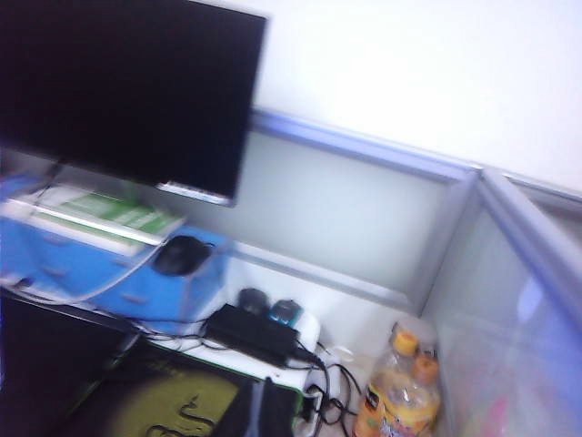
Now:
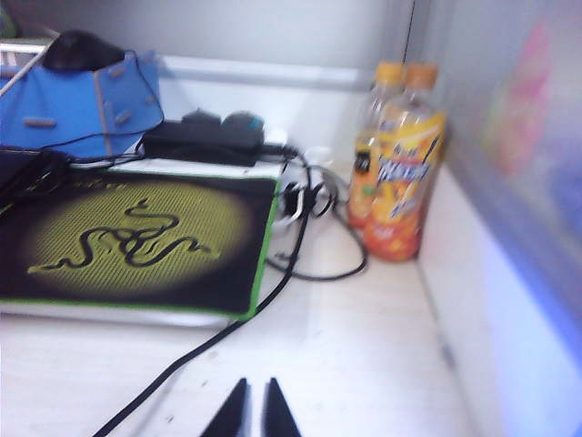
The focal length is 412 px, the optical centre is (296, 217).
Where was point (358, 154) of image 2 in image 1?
[370, 393]
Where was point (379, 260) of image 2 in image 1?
out of view
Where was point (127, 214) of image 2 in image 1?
[181, 413]
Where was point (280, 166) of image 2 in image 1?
[305, 374]
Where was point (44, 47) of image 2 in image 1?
[156, 246]
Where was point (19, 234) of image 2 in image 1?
[103, 419]
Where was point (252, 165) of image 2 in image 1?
[284, 367]
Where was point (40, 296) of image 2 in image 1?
out of view
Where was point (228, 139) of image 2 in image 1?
[271, 341]
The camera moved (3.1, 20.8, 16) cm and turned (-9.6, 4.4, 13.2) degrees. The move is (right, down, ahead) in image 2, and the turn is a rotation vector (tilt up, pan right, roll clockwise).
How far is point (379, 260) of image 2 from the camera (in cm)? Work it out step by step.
Match in image 1: out of view, so can't triangulate
Depth ≈ 50.0 cm
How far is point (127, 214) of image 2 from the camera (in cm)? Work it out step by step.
Match in image 1: (181, 413)
Lens distortion: small
Without the rotation = (181, 413) rotated by (9.6, -4.4, -13.2) degrees = (194, 360)
Shift in y = 360 − 214 = 146 px
Pixels from centre = 360 − 217 = 143 px
Depth = (focal length × move down − pixels from centre × move ahead) ÷ shift = (412 × 20.8 − 143 × 16) ÷ 146 = (8569.6 − 2288) ÷ 146 = 6281.6 ÷ 146 = 43.0 cm
